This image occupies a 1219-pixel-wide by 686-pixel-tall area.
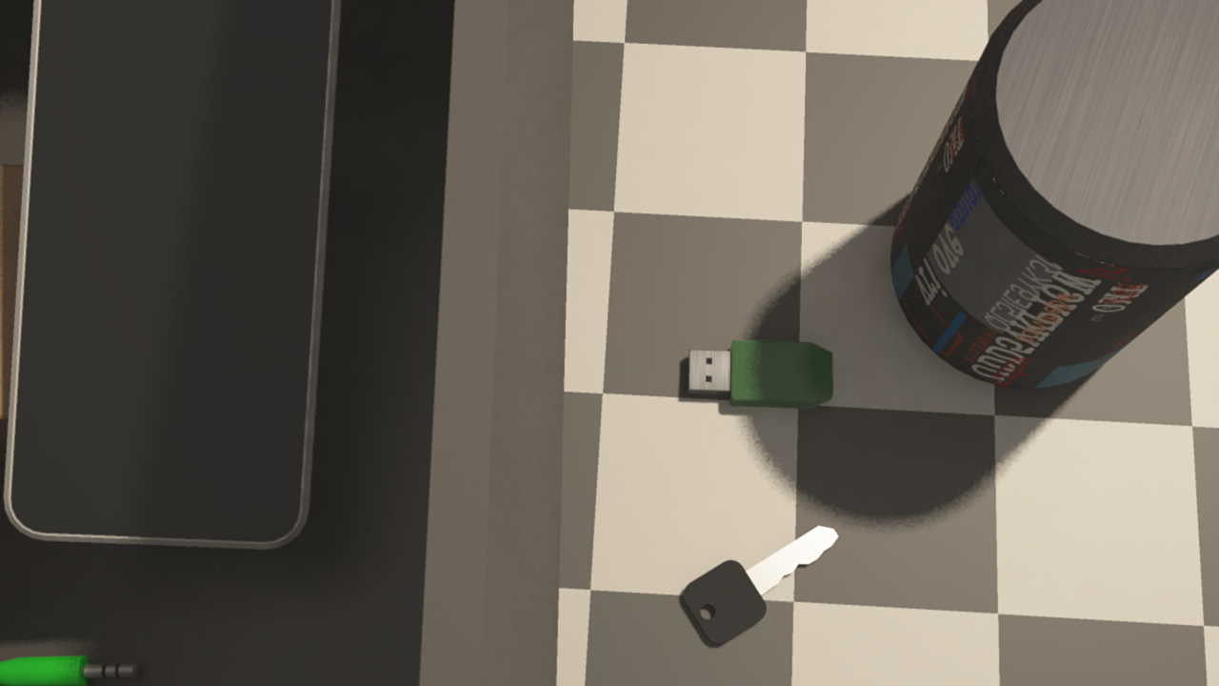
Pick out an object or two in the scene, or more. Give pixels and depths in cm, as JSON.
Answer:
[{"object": "can", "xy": [1067, 191], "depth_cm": 31.0}]

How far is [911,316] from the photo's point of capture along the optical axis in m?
0.408

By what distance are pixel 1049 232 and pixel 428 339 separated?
0.593 feet

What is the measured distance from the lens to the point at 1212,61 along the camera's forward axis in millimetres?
319

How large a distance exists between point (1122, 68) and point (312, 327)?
0.198 m

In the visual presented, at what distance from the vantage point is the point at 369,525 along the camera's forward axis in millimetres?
398

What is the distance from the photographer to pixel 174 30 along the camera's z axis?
0.346 m

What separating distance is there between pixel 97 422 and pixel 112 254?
4.0 centimetres

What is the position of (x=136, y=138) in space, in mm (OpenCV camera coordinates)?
(-114, -49, 345)

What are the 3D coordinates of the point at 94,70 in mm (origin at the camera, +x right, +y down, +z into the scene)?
(-123, -65, 343)

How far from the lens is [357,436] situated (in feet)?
1.330

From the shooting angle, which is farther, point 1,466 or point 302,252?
point 1,466

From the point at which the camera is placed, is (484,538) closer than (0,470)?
Yes

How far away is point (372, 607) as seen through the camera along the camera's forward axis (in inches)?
15.42

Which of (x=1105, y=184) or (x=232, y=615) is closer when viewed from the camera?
(x=1105, y=184)

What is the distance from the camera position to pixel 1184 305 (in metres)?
0.418

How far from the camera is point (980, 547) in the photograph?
0.399 meters

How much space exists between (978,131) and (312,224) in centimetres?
15.9
